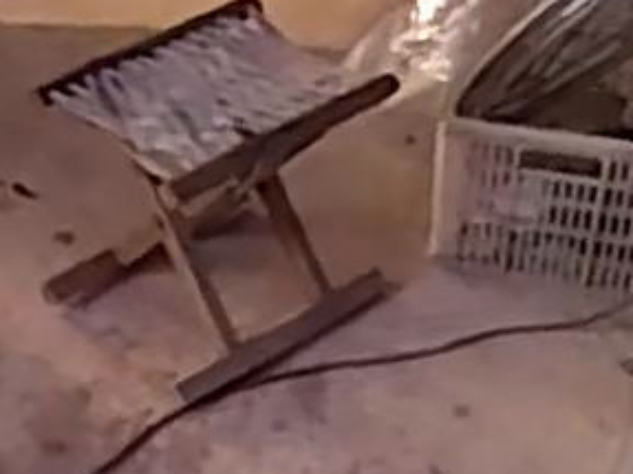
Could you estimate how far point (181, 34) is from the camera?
5.856ft

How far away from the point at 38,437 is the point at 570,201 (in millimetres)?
687

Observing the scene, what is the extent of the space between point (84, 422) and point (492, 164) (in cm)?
57.3

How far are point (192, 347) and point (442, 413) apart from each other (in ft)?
0.972

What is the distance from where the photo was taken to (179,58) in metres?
1.721

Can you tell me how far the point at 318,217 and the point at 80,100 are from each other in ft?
1.982

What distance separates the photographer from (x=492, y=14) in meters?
1.996

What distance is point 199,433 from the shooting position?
1.690m

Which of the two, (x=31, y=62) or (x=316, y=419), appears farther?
(x=31, y=62)

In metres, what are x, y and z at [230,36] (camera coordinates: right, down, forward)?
(-0.103, -0.241, 1.819)

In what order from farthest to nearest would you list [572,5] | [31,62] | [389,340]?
1. [31,62]
2. [389,340]
3. [572,5]

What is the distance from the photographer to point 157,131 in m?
1.615

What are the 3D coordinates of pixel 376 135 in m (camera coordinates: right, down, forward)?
(0.082, -0.141, 2.113)

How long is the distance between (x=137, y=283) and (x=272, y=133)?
35.8 cm

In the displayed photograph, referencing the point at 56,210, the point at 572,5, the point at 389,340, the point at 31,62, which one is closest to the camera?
the point at 572,5

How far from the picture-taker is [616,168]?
1.781m

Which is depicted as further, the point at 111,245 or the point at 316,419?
the point at 111,245

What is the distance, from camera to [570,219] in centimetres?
184.8

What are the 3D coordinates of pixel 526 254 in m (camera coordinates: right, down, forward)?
(0.260, 0.022, 1.905)

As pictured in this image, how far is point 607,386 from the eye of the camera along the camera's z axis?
1768 millimetres

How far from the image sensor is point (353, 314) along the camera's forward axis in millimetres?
1849

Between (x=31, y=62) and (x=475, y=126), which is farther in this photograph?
(x=31, y=62)

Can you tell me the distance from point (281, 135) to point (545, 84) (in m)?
0.520
